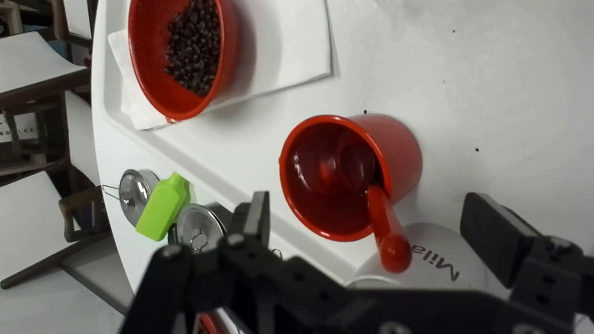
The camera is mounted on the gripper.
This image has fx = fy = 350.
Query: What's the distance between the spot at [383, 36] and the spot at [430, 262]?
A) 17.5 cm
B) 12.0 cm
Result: A
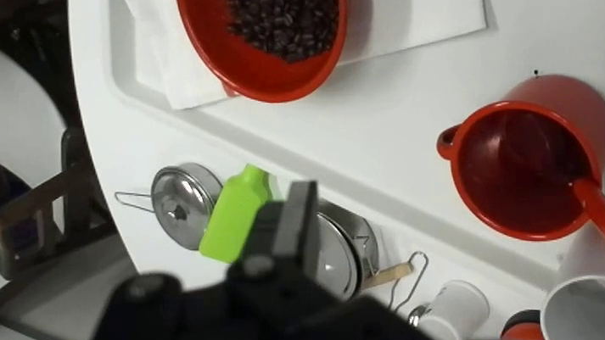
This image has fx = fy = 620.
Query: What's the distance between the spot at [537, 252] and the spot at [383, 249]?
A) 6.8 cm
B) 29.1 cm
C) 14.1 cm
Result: C
